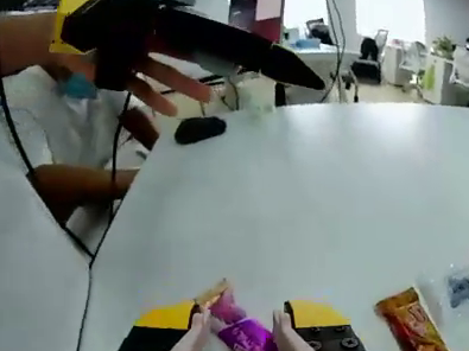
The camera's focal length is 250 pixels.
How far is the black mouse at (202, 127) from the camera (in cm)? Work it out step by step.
Physical size ≈ 9.6 cm
Edge pixels: (175, 134), (224, 122)
Size in pixels = sqrt((224 - 175)^2 + (134 - 122)^2) = 50 px
Depth = focal length * physical size / size in pixels = 250 * 9.6 / 50 = 48.0 cm
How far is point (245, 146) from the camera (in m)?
0.406
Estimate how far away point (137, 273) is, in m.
0.217
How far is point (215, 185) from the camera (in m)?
0.323
